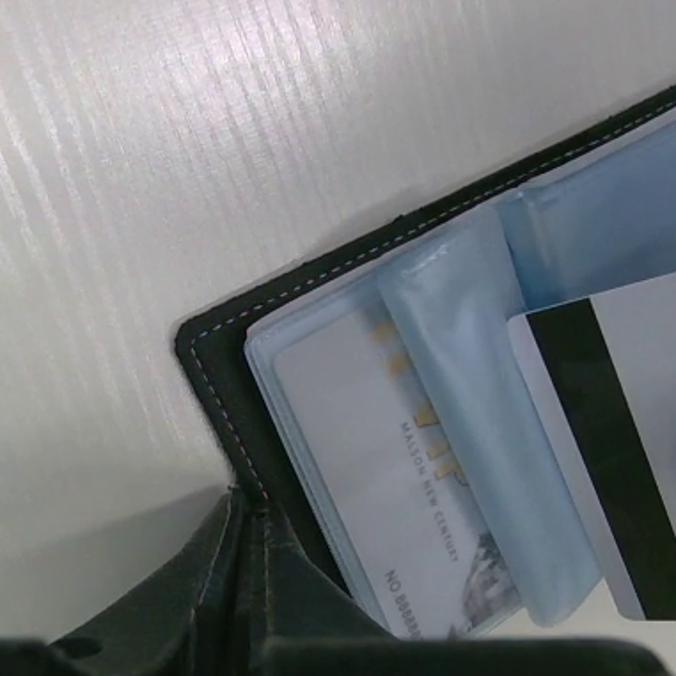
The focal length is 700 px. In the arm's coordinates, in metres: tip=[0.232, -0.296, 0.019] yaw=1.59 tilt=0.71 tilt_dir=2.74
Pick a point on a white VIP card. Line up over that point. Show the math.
White VIP card: pixel (361, 432)
Going straight down, the gripper lands at: (246, 511)
Offset right in the image ≈ 0.022 m
Offset up in the image ≈ 0.020 m
Image right, in the arm's axes = (cos(yaw), sin(yaw)) = (cos(1.59), sin(1.59)) = (-0.019, 1.000)
Image up, in the arm's axes = (-sin(yaw), cos(yaw)) = (-1.000, -0.019)
Move = offset right · image right + offset up · image up = 0.022 · (-0.019, 1.000) + 0.020 · (-1.000, -0.019) = (-0.020, 0.022) m
Target = tip + move = (0.232, -0.296) + (-0.020, 0.022) = (0.212, -0.274) m
Distance to move = √((-0.020)² + 0.022²) = 0.030 m
Lined up already (within 0.02 m)? 0.030 ≥ 0.02, so no
